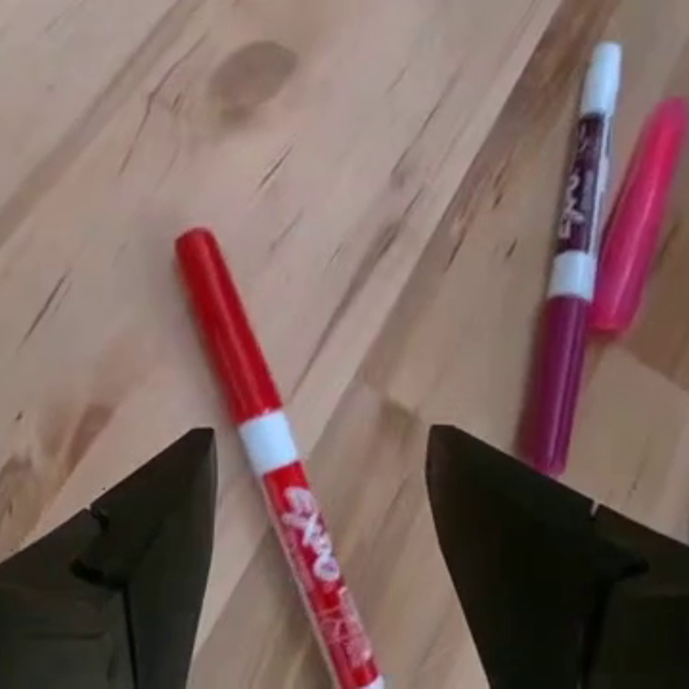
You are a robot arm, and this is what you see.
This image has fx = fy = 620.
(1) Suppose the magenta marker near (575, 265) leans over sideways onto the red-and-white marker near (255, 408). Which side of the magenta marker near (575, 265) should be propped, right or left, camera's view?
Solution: Left.
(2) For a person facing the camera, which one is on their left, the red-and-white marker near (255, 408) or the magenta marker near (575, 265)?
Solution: The magenta marker.
